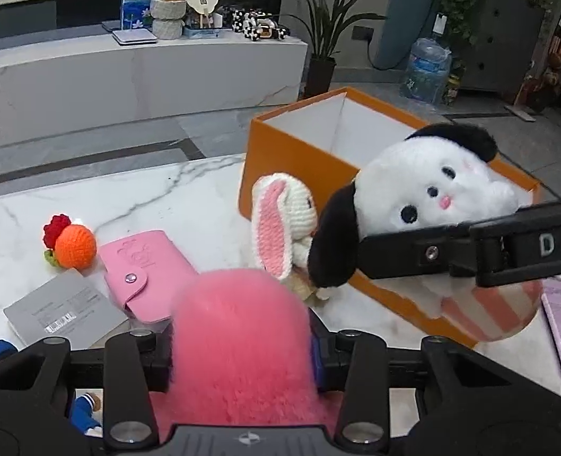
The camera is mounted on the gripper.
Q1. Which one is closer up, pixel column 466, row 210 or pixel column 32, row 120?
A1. Comparing how far pixel column 466, row 210 and pixel column 32, row 120 are from the camera, the nearer is pixel column 466, row 210.

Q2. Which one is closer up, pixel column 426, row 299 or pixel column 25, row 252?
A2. Comparing how far pixel column 426, row 299 and pixel column 25, row 252 are from the camera, the nearer is pixel column 426, row 299.

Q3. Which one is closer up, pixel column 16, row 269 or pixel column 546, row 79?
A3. Comparing how far pixel column 16, row 269 and pixel column 546, row 79 are from the camera, the nearer is pixel column 16, row 269.

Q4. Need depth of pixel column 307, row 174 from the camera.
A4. Measured from the camera, pixel column 307, row 174 is 37.4cm away.

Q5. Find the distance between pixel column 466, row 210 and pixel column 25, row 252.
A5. The direct distance between pixel column 466, row 210 and pixel column 25, row 252 works out to 39.0cm.

